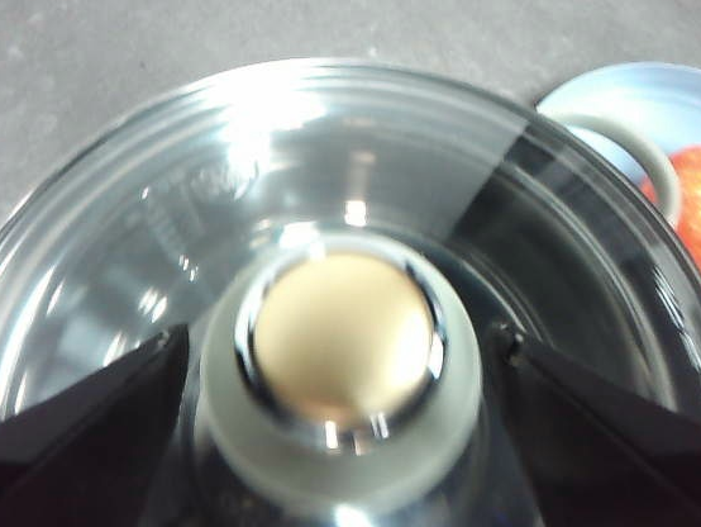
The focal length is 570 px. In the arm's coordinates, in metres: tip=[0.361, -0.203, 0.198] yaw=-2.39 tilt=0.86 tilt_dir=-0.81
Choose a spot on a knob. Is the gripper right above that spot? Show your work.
Knob: at (343, 357)
Going straight down, the gripper lands at: (339, 339)
Gap right in the image ≈ 0.000 m
Gap up in the image ≈ -0.006 m
Image right, in the arm's axes = (cos(yaw), sin(yaw)) = (cos(-2.39), sin(-2.39)) = (-0.731, -0.683)
Image up, in the arm's axes = (-sin(yaw), cos(yaw)) = (0.683, -0.731)
Move = gap right × image right + gap up × image up = 0.000 × (-0.731, -0.683) + (-0.006) × (0.683, -0.731) = (-0.004, 0.004) m
New position = tip + move = (0.361, -0.203) + (-0.004, 0.004) = (0.357, -0.199) m
Length of the move = √((-0.004)² + 0.004²) = 0.006 m
Lined up (within 0.02 m)? 0.006 < 0.02, so yes
